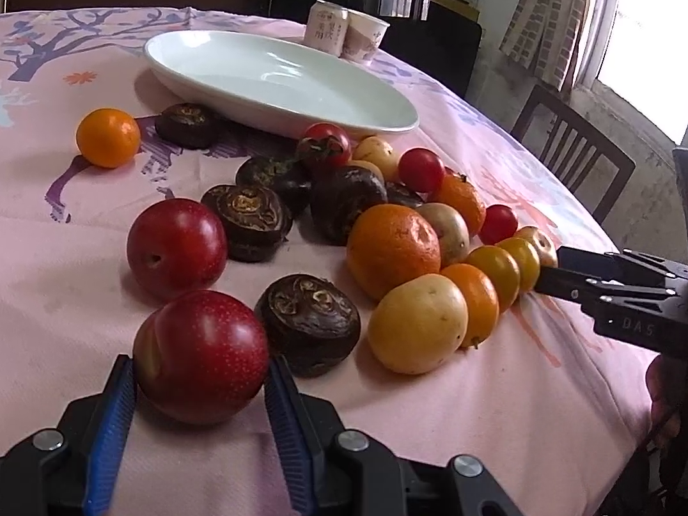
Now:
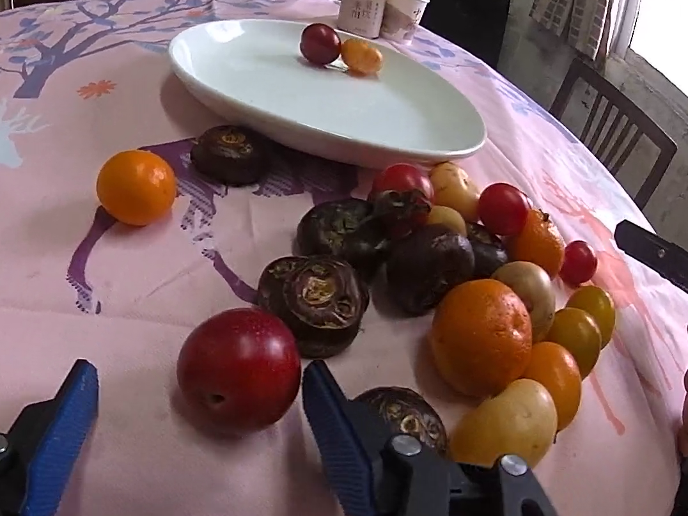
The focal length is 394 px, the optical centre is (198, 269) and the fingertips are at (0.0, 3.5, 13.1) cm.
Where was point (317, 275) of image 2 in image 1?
[246, 195]
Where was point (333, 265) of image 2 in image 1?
[260, 189]
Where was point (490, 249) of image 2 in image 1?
[407, 199]
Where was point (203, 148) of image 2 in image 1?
[164, 117]
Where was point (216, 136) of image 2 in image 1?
[176, 109]
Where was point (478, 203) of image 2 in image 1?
[398, 165]
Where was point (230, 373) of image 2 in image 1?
[166, 238]
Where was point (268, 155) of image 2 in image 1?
[218, 128]
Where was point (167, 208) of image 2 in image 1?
[131, 156]
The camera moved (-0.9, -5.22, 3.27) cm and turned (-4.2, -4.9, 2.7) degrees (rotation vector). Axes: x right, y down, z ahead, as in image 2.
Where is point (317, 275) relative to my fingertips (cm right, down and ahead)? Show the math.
In image 1: (246, 195)
Lens distortion: small
Corrected for the turn = (246, 195) rotated by (4.2, 4.9, -2.7) degrees = (277, 160)
Shift in y = 160 - 275 = -115 px
Pixels from centre = 160 - 269 = -109 px
Depth = (focal length × move down - pixels from centre × move ahead) / shift = (394 × (-5.22) - (-109) × 3.27) / (-115) = (-2056.68 - (-356.43)) / (-115) = -1700.25 / (-115) = 14.8 cm
Right of the camera = (x - centre x) × depth / focal length = (317 - 198) × 14.8 / 394 = 4.5 cm
Down from the camera = (y - centre y) × depth / focal length = (275 - 269) × 14.8 / 394 = 0.2 cm
From the fingertips = (right, down, depth) - fingertips = (4.5, 0.2, 14.8) - (0.0, 3.5, 13.1) = (4.5, -3.3, 1.7) cm
Between the fingers? no
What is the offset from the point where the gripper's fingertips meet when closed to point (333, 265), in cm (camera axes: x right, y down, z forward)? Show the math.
In image 1: (260, 189)
Lens distortion: small
Corrected for the turn = (260, 189) rotated by (4.2, 4.9, -2.7) degrees = (292, 153)
Shift in y = 153 - 265 = -112 px
Pixels from centre = 153 - 269 = -116 px
Depth = (focal length × move down - pixels from centre × move ahead) / shift = (394 × (-5.22) - (-116) × 3.27) / (-112) = (-2056.68 - (-379.32)) / (-112) = -1677.36 / (-112) = 15.0 cm
Right of the camera ≈ 5.3 cm
Down from the camera ≈ -0.2 cm
From the fingertips = (right, down, depth) - fingertips = (5.3, -0.2, 15.0) - (0.0, 3.5, 13.1) = (5.3, -3.7, 1.9) cm
Between the fingers? no
